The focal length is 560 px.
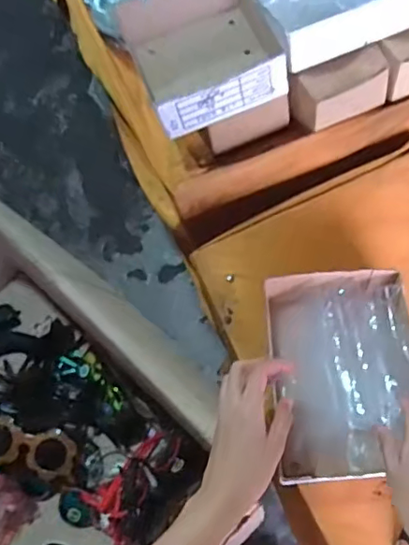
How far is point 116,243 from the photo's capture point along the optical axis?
4.952 ft

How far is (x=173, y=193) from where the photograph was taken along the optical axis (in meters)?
0.707

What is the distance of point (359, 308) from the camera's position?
56.9 centimetres

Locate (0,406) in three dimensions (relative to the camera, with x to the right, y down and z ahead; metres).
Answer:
(-0.271, 0.180, 0.771)

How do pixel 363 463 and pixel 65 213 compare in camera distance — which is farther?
pixel 65 213

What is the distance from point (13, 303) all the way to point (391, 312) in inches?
22.90

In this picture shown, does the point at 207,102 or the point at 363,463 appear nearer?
the point at 363,463

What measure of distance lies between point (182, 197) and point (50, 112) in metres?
1.148

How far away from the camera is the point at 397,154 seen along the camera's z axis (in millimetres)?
719

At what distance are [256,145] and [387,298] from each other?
284mm

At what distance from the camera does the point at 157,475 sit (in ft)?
2.250

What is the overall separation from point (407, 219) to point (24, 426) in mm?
573

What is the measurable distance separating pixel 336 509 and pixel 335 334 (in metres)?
0.173

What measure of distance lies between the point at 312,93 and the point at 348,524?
0.476 meters

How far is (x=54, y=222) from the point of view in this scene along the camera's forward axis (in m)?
1.564

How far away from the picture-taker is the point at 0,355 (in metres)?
0.837

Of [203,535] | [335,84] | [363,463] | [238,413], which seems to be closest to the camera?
[203,535]

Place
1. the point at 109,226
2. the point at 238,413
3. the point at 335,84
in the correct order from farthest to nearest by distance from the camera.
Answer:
the point at 109,226
the point at 335,84
the point at 238,413

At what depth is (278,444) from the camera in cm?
46.4

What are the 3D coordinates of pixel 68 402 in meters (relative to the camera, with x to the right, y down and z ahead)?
(-0.193, 0.188, 0.820)

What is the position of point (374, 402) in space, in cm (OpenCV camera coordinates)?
(16.5, 12.6, 52.3)

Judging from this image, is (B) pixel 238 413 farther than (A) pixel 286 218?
No

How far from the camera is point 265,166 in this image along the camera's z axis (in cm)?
72.6
